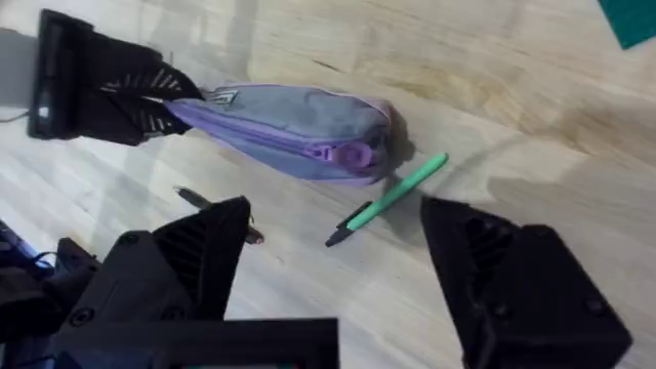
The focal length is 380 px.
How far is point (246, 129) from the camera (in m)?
0.305
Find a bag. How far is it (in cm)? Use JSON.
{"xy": [313, 131], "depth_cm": 28.1}
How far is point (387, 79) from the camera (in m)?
0.342
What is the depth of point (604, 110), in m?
0.270
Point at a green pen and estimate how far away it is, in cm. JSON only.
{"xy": [374, 208], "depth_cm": 34.9}
